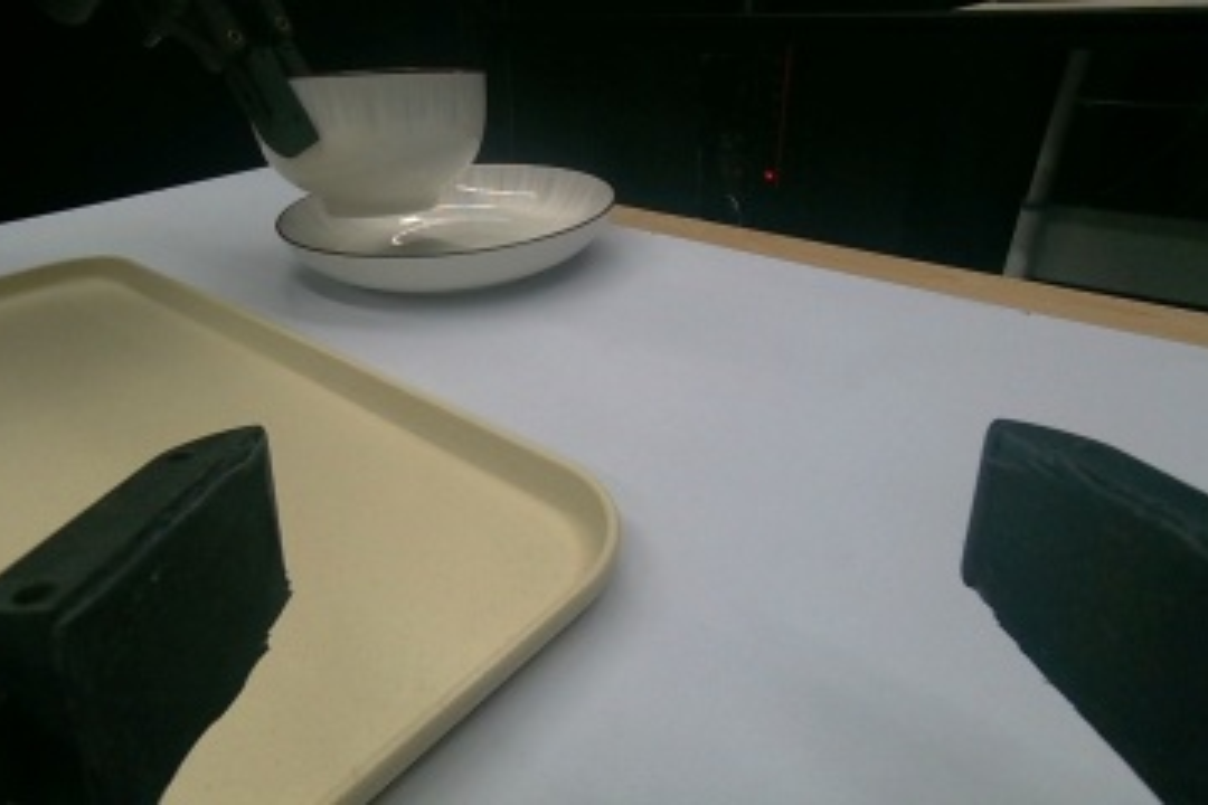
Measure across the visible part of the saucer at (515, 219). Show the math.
Actual span ≈ 15.8 cm
Edges: (303, 258), (613, 201)
Span in pixels = √((613 - 303)² + (258 - 201)²) = 315 px
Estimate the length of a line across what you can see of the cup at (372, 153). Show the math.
Actual span ≈ 7.0 cm
Edges: (372, 72), (372, 216)
Span in pixels = 216 - 72 = 144 px
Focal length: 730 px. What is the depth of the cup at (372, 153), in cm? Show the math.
Depth = focal length · actual span / span in pixels = 730 · 7.0 / 144 = 35.5 cm
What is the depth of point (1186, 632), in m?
0.06
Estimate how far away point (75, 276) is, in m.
0.39
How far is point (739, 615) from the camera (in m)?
0.17
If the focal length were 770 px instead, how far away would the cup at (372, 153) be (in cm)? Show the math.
Depth = focal length · actual span / span in pixels = 770 · 7.0 / 144 = 37.4 cm
